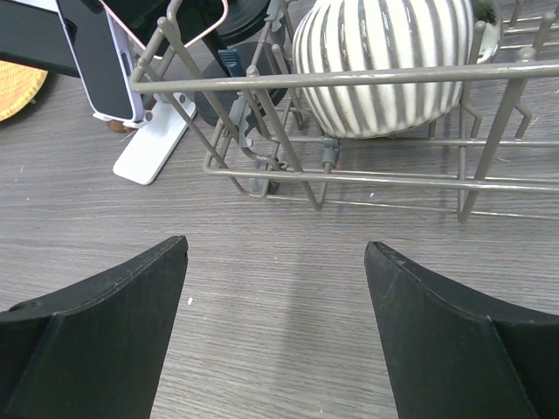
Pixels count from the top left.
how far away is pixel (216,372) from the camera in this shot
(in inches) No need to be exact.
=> 10 inches
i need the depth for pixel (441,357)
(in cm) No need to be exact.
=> 8 centimeters
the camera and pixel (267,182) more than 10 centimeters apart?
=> yes
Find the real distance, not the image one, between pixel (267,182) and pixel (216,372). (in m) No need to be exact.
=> 0.14 meters
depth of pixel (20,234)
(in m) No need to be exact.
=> 0.41 meters
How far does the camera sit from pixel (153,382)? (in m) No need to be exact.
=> 0.11 meters
